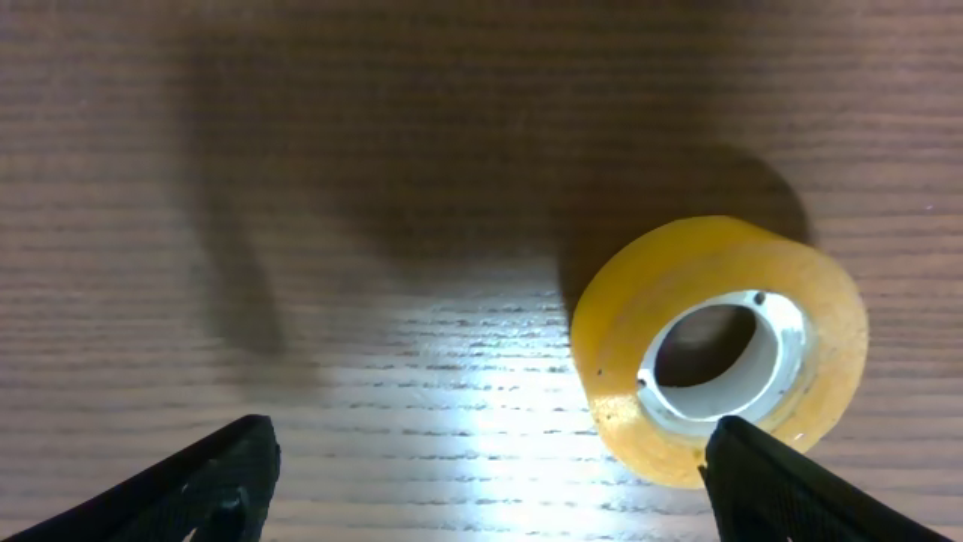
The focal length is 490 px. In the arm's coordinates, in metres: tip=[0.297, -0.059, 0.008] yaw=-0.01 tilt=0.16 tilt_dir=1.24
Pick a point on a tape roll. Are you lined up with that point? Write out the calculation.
Tape roll: at (625, 331)
Going straight down, the gripper lands at: (476, 387)
Gap right in the image ≈ 0.027 m
Gap up in the image ≈ 0.023 m
Image right, in the arm's axes = (cos(yaw), sin(yaw)) = (cos(-0.01), sin(-0.01)) = (1.000, -0.010)
Image up, in the arm's axes = (-sin(yaw), cos(yaw)) = (0.010, 1.000)
Move = gap right × image right + gap up × image up = 0.027 × (1.000, -0.010) + 0.023 × (0.010, 1.000) = (0.027, 0.023) m
Target = tip + move = (0.297, -0.059) + (0.027, 0.023) = (0.324, -0.036) m
Distance to move = √(0.027² + 0.023²) = 0.035 m
Lined up (within 0.02 m)? 0.035 ≥ 0.02, so no
